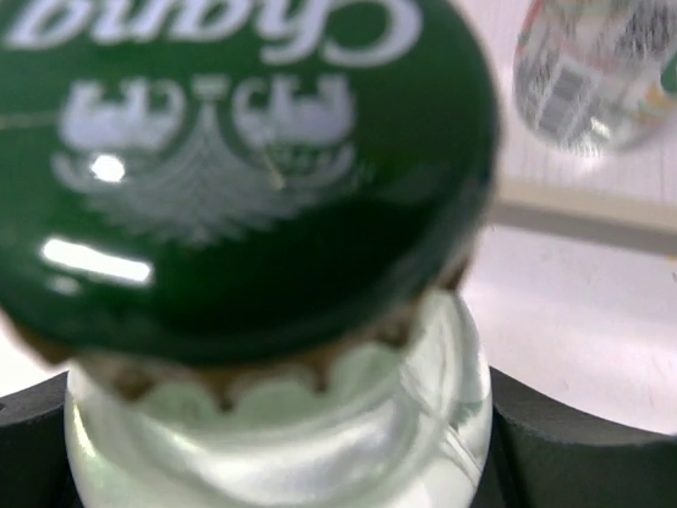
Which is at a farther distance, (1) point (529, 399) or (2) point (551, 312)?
(2) point (551, 312)

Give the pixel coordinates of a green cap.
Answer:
[218,144]

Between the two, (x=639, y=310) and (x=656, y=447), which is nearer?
(x=656, y=447)

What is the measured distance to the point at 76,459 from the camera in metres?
0.075

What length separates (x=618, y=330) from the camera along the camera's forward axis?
230 millimetres

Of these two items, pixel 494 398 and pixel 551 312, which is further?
pixel 551 312

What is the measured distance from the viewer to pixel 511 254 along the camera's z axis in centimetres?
25.1

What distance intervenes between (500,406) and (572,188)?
0.139 m

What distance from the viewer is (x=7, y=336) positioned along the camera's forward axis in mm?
241

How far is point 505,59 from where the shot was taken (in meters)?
0.226

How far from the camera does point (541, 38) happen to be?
0.591 ft

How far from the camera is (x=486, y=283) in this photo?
9.59 inches

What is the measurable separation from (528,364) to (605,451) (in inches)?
7.49

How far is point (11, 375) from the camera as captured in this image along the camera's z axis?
9.09 inches

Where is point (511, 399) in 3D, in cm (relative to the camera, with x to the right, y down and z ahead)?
(3.0, 2.6, 8.4)

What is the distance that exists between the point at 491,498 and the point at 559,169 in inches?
6.06

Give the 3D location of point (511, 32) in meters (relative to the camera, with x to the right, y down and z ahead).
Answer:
(0.083, -0.106, 0.234)

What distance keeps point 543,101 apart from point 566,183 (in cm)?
3.5
